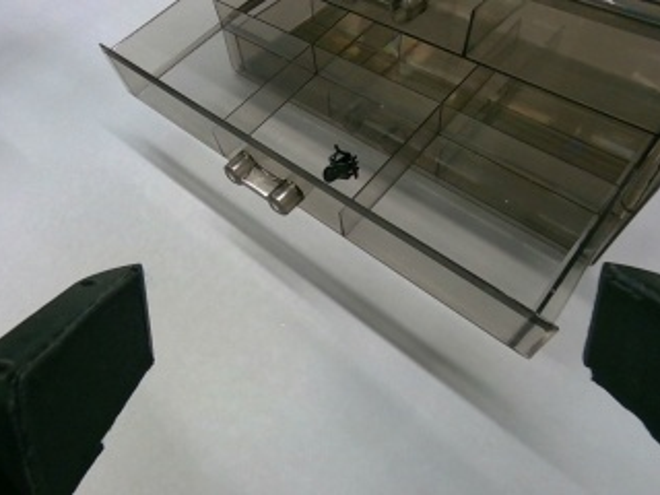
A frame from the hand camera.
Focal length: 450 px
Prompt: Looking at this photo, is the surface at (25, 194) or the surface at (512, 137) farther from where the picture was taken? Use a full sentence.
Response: Looking at the surface at (25, 194) and the surface at (512, 137), the one further back is the surface at (25, 194).

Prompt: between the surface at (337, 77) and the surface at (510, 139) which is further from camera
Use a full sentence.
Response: Of the pair the surface at (337, 77) and the surface at (510, 139), the one farther out is the surface at (337, 77).

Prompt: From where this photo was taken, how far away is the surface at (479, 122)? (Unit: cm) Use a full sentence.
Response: From the lens, the surface at (479, 122) is about 18.8 centimeters away.

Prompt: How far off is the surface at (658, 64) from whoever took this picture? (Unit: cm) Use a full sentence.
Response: From the lens, the surface at (658, 64) is about 13.0 centimeters away.

